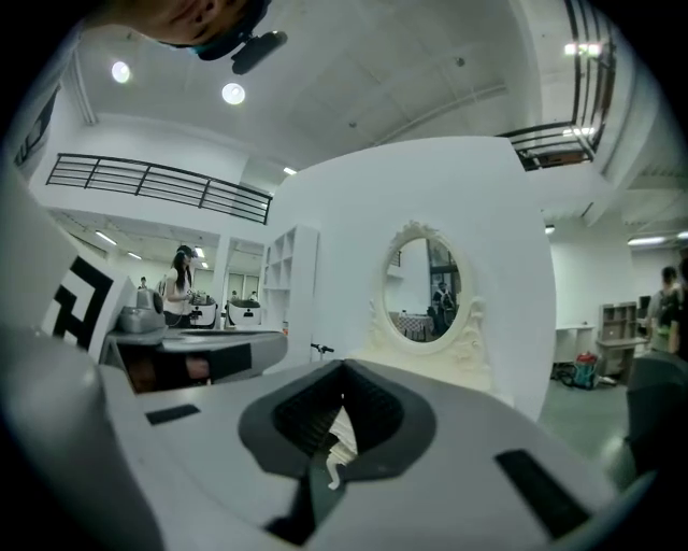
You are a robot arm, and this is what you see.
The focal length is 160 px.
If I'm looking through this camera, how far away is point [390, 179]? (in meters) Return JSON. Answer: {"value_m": 1.035}
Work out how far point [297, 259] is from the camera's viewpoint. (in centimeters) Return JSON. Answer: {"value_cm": 150.1}
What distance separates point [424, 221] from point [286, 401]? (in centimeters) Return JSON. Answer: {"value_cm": 96.0}
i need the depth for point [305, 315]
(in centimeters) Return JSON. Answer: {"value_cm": 148.6}
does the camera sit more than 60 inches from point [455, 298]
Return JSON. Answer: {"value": false}
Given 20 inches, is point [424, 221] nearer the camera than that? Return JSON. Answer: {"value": false}
